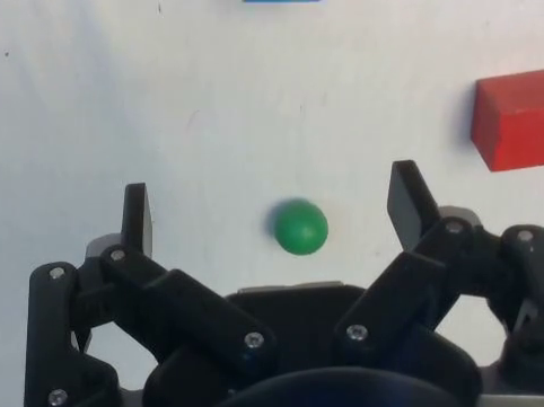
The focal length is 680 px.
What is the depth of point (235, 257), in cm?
60.9
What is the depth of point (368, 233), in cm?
59.1
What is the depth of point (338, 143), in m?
0.531
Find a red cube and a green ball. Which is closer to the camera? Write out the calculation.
Red cube: at (507, 124), depth ≈ 46.7 cm
Green ball: at (301, 224), depth ≈ 54.3 cm
Depths: 46.7 < 54.3
Answer: red cube
